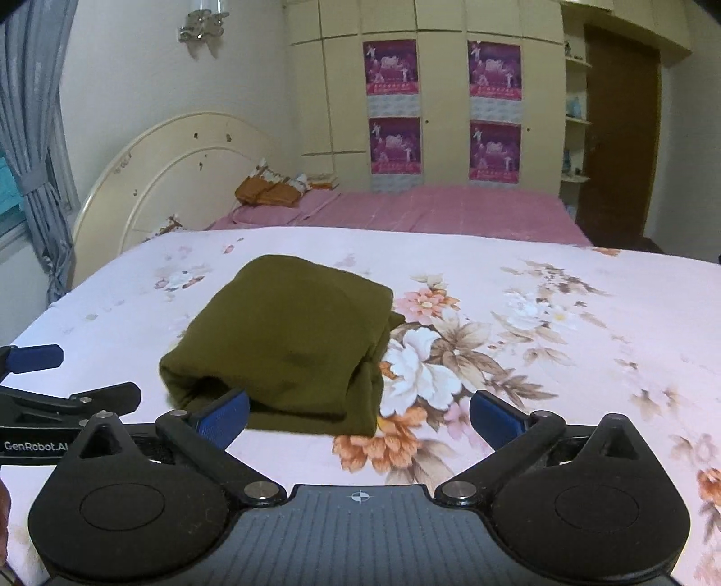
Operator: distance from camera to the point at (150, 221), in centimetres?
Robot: 113.3
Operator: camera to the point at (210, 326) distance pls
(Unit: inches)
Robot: 12.9
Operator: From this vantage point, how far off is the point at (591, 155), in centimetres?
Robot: 200.3
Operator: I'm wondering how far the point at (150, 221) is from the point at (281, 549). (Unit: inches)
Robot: 56.6
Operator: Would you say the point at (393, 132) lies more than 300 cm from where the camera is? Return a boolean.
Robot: false
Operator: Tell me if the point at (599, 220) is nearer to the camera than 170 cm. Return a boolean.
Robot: false
